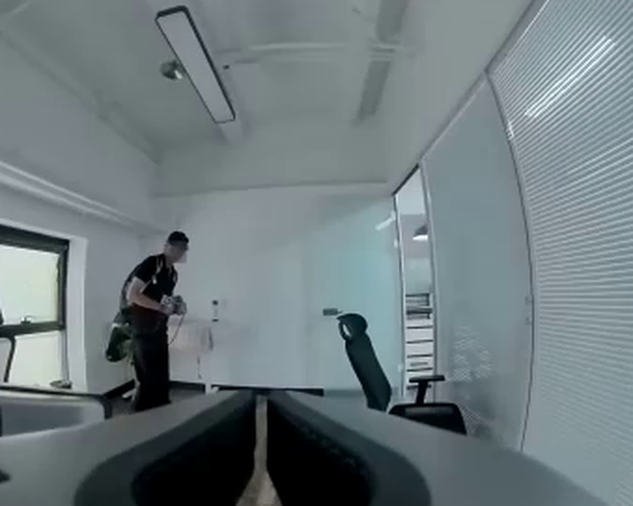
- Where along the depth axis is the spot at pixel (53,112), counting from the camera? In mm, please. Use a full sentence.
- The distance between the lens and the spot at pixel (53,112) is 1871 millimeters.
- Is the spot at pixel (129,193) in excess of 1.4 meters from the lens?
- yes
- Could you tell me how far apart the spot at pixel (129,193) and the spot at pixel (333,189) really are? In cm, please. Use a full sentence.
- The spot at pixel (129,193) and the spot at pixel (333,189) are 270.5 centimeters apart.
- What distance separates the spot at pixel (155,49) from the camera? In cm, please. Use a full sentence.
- Seen from the camera, the spot at pixel (155,49) lies at a depth of 212.0 centimeters.
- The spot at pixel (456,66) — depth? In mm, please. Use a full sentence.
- Seen from the camera, the spot at pixel (456,66) lies at a depth of 1677 millimeters.
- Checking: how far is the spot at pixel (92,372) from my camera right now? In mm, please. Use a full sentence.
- The distance between the lens and the spot at pixel (92,372) is 2395 millimeters.
